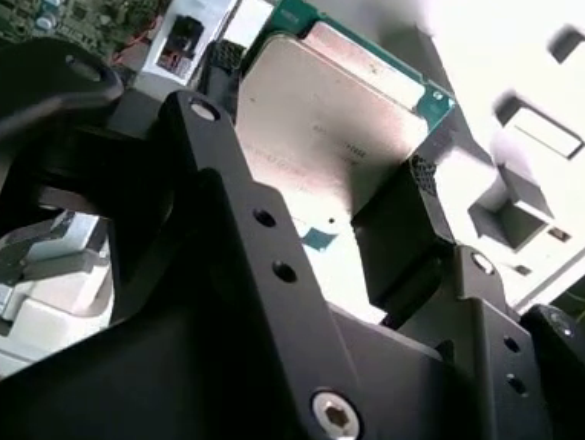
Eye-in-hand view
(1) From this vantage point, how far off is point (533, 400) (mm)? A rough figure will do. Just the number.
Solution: 93
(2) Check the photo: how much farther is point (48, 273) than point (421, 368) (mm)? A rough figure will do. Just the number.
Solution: 166
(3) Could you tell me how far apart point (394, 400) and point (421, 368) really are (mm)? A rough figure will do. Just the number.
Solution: 12
